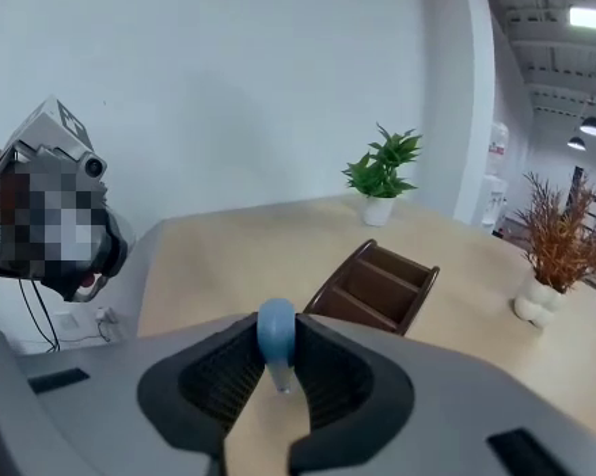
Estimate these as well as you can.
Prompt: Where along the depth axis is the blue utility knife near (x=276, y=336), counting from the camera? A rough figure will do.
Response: Approx. 10 cm.

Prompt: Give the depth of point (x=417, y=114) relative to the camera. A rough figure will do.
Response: Approx. 88 cm.

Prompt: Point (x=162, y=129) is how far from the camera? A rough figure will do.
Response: Approx. 49 cm.

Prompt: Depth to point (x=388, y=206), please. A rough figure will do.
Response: Approx. 56 cm.

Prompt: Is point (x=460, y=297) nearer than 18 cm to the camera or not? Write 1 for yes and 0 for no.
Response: 0

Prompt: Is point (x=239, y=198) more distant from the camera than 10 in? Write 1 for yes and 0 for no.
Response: 1

